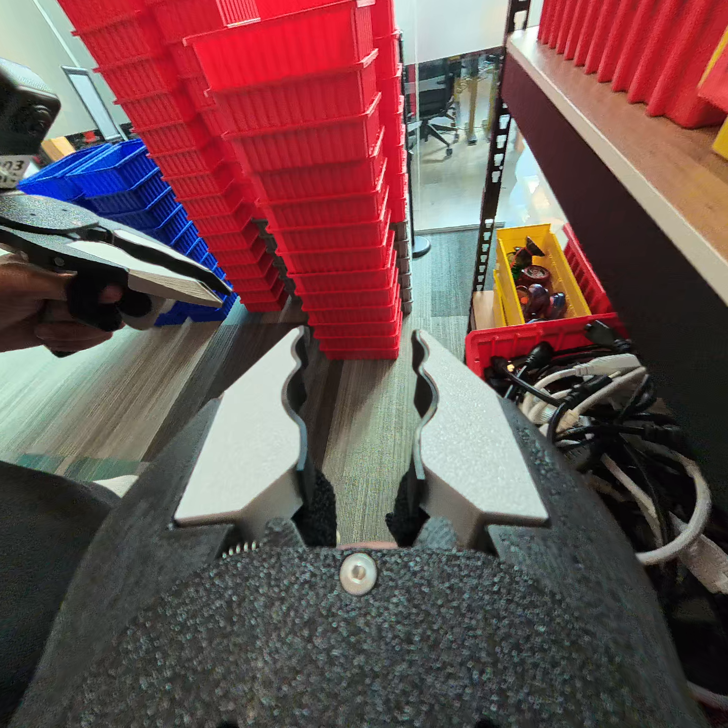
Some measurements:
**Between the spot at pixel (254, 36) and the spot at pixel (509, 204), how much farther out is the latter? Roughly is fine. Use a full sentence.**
The depth of the spot at pixel (509, 204) exceeds that of the spot at pixel (254, 36) by 47 inches.

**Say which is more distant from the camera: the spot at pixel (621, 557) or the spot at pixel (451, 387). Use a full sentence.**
Comparing the spot at pixel (451, 387) and the spot at pixel (621, 557), the more distant object is the spot at pixel (451, 387).

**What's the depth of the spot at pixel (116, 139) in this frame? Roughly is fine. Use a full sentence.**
The camera's distance to the spot at pixel (116, 139) comes out to 71 inches.

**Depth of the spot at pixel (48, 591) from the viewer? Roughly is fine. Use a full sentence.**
The z-distance from the camera to the spot at pixel (48, 591) is 8 inches.

